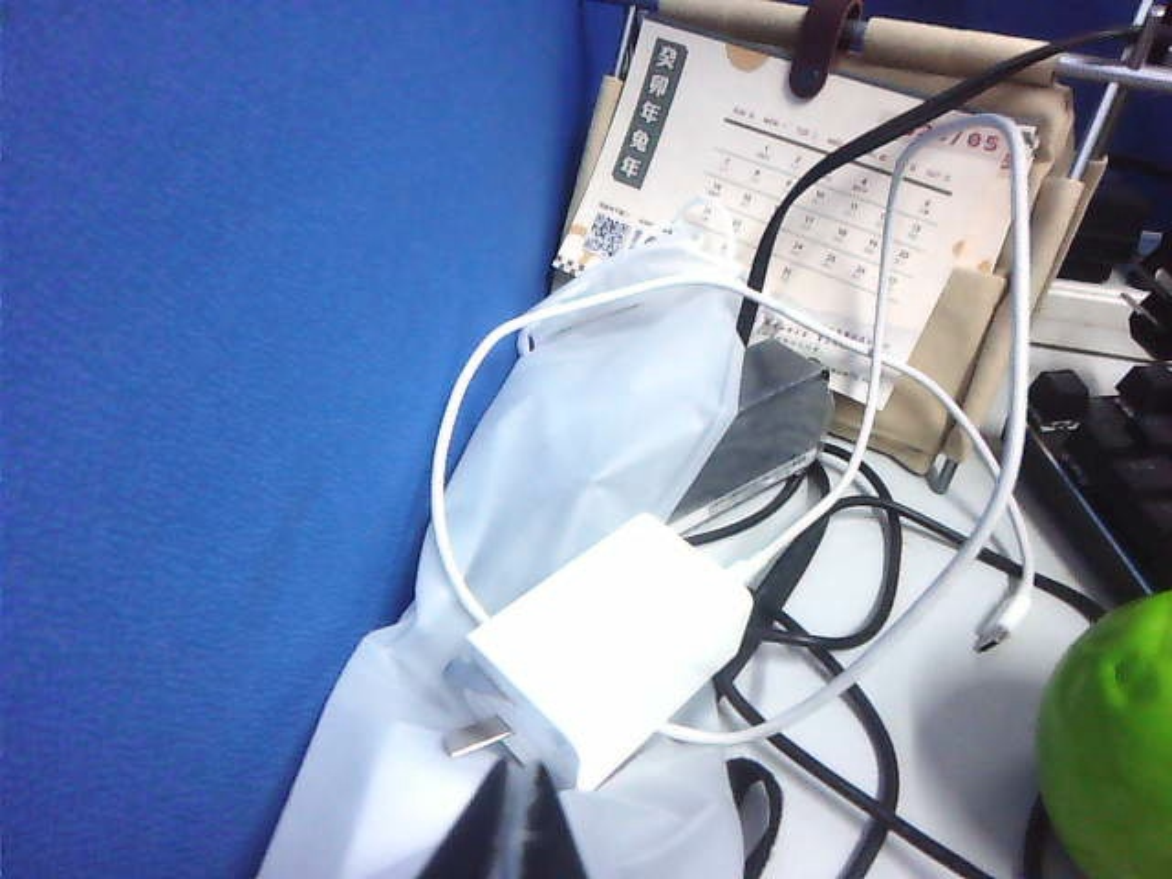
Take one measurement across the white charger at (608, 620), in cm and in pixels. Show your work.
True size ≈ 4.8 cm
Edge pixels: (566, 566), (679, 709)
Size in pixels = √((679 - 566)² + (709 - 566)²) = 182 px
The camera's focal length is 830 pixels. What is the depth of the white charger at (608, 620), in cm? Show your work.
Distance from the camera = focal length × true size / size in pixels = 830 × 4.8 / 182 = 21.9 cm
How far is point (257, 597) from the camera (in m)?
0.185
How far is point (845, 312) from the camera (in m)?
0.335
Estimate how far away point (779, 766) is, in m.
0.233
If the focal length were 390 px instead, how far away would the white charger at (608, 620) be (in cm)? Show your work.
Distance from the camera = focal length × true size / size in pixels = 390 × 4.8 / 182 = 10.3 cm
